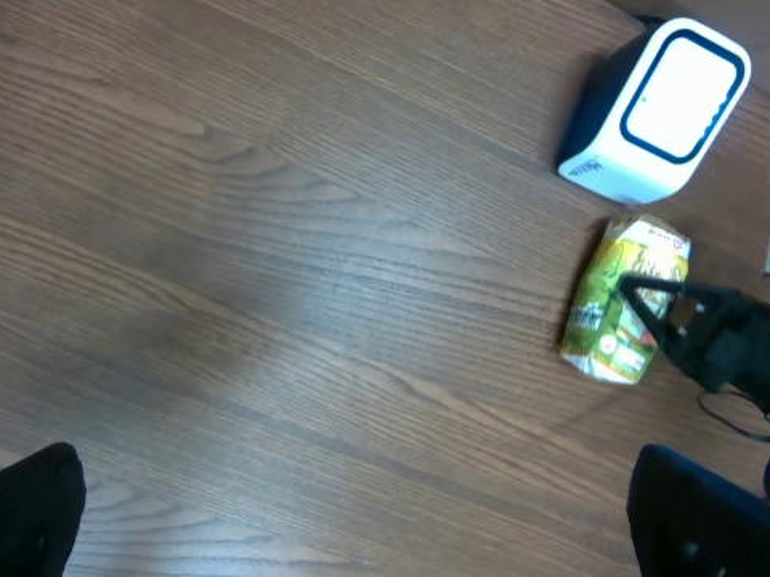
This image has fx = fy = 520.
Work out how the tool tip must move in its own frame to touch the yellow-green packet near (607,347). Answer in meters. right 0.214 meters, down 0.159 meters, forward 0.295 meters
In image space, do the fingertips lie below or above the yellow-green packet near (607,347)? below
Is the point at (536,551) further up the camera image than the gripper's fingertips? no
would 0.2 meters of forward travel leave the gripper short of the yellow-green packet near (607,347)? yes
